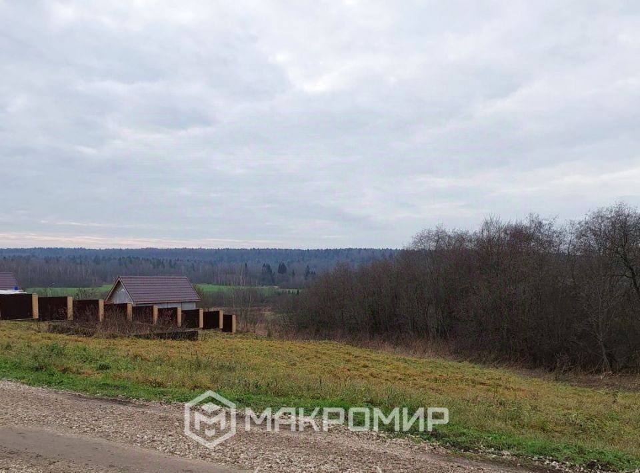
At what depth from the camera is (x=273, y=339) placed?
97.5 feet

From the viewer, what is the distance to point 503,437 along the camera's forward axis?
6.53m

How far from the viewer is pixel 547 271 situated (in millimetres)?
32188

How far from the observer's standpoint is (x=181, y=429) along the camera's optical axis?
6297 mm

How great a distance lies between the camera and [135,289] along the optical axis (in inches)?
1396

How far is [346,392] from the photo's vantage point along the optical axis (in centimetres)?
890

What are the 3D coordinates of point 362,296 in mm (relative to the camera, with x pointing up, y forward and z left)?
(-5736, 47094, -4069)

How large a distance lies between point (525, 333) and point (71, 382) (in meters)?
28.9

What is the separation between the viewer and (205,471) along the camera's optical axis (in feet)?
16.2

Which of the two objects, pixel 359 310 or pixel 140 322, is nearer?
pixel 140 322

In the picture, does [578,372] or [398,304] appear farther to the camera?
[398,304]

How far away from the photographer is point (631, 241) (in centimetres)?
2866

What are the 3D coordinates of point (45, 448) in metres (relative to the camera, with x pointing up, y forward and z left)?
(-2.38, 5.52, 3.10)

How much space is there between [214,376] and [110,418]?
11.4 feet

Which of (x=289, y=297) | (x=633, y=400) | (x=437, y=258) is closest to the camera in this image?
(x=633, y=400)

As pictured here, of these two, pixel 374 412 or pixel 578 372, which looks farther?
pixel 578 372

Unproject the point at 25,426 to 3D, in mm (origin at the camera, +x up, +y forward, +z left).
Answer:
(-2448, 6301, 3786)

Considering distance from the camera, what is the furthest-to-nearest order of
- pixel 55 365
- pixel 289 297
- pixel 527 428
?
pixel 289 297 → pixel 55 365 → pixel 527 428

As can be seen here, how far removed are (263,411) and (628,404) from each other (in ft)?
36.7

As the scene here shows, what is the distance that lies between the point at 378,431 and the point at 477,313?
30024 millimetres

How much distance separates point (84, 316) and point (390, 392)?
19.9 metres

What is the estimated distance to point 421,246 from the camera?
46906 millimetres

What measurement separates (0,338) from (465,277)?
32.6 metres
